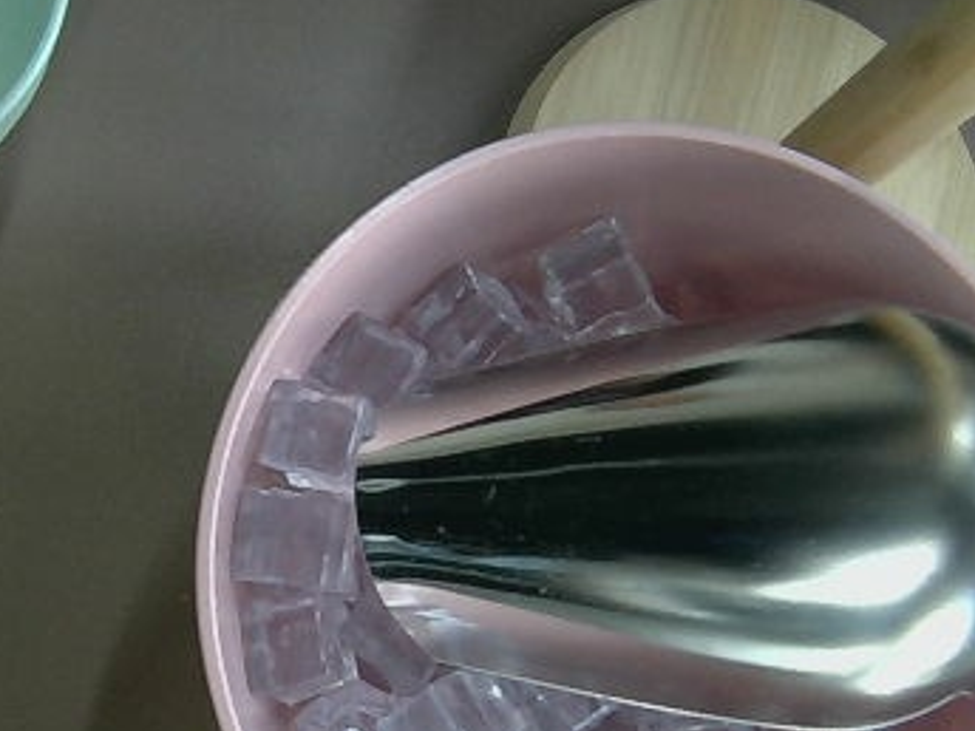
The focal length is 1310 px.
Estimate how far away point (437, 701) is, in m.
0.296
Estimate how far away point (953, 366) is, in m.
0.267
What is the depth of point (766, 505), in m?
0.262
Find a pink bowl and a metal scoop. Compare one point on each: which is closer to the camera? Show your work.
Pink bowl: pixel (741, 225), depth ~ 31.1 cm
Metal scoop: pixel (803, 517), depth ~ 26.0 cm
Compare the depths: 26.0 < 31.1
Answer: metal scoop
